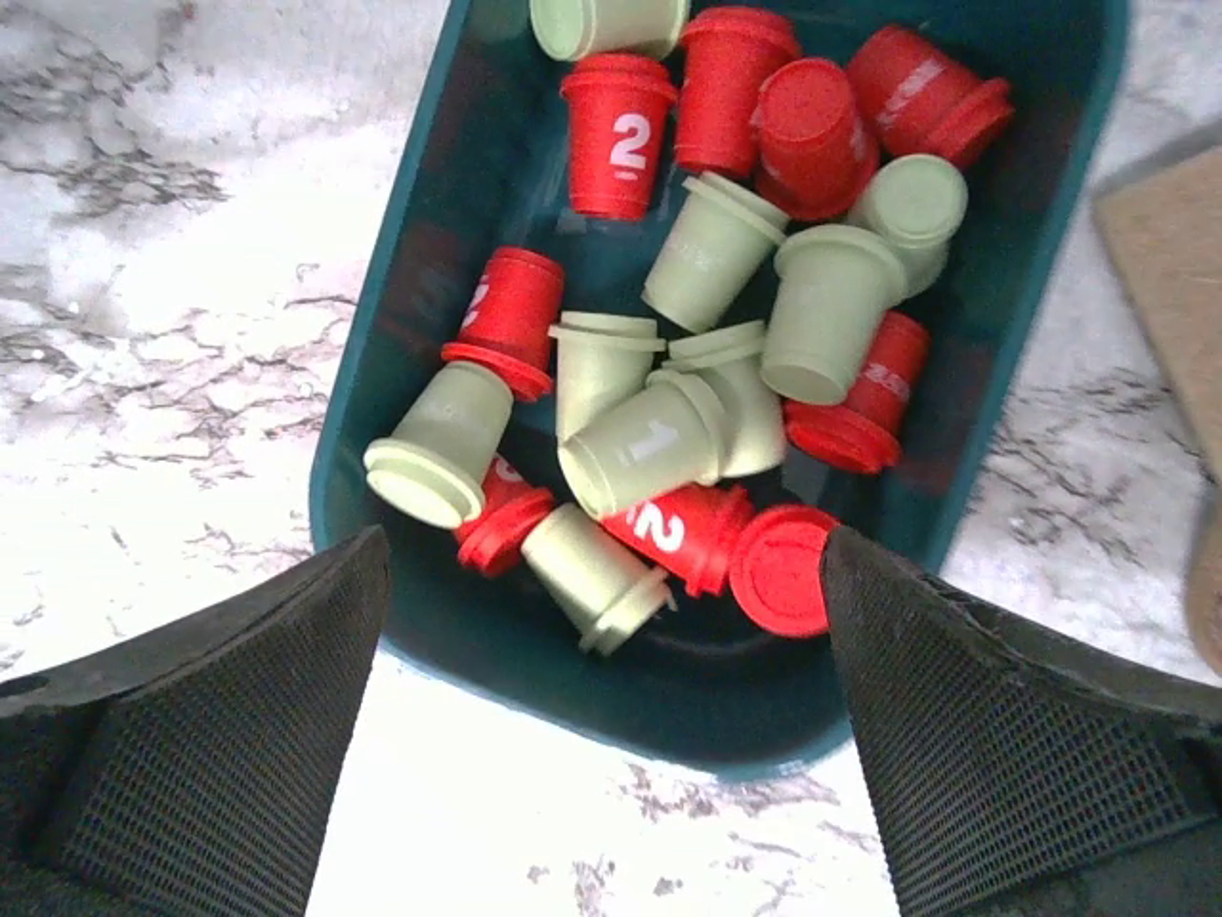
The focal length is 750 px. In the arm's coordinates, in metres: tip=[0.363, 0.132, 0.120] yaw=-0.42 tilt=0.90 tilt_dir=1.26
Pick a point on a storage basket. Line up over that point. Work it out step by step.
Storage basket: at (384, 411)
Where the gripper would land: (634, 525)
Error right in the picture ≈ -0.071 m
Error up in the picture ≈ 0.034 m
Picture right, in the arm's axes = (cos(yaw), sin(yaw)) = (cos(-0.42), sin(-0.42)) = (0.913, -0.408)
Picture up, in the arm's axes = (-sin(yaw), cos(yaw)) = (0.408, 0.913)
Move = error right * picture right + error up * picture up = -0.071 * (0.913, -0.408) + 0.034 * (0.408, 0.913) = (-0.051, 0.060) m
New position = tip + move = (0.363, 0.132) + (-0.051, 0.060) = (0.312, 0.192) m
Distance to move = sqrt((-0.051)^2 + 0.060^2) = 0.079 m
Lined up before moving (within 0.02 m)? 0.079 >= 0.02, so no
